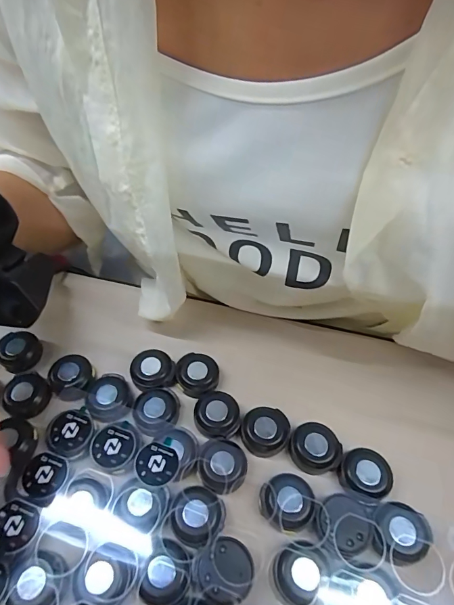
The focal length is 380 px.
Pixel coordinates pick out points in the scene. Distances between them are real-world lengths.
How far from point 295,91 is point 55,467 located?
232 millimetres

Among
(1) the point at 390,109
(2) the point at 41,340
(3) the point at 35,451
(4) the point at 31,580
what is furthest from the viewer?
(2) the point at 41,340

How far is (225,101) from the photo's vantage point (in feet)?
0.600

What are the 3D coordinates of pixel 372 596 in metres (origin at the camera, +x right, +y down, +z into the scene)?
(0.071, 0.143, 0.185)

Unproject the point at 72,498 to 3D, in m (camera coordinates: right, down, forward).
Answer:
(-0.086, 0.109, 0.207)

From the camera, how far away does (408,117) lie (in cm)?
15.7

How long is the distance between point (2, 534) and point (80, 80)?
236 millimetres

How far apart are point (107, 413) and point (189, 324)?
0.299 feet

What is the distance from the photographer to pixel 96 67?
0.598 feet

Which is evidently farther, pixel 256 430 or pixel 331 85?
pixel 256 430

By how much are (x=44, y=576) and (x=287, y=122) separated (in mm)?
251

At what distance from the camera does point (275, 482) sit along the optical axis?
0.707ft

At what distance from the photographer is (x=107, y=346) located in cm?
27.8

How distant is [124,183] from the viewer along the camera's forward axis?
20.8 cm

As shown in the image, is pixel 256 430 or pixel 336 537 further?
pixel 256 430

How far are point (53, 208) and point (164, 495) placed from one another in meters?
0.224

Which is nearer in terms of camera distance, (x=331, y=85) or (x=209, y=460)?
(x=331, y=85)

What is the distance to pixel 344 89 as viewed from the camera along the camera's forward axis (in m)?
0.166

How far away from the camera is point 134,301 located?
309 mm

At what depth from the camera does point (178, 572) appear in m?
0.189

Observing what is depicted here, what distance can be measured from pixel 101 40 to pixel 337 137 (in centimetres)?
11.5

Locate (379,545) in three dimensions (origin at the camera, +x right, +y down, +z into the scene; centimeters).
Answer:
(7.9, 12.7, 19.9)

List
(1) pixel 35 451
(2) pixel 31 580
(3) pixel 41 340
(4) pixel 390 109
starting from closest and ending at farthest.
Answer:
1. (4) pixel 390 109
2. (2) pixel 31 580
3. (1) pixel 35 451
4. (3) pixel 41 340
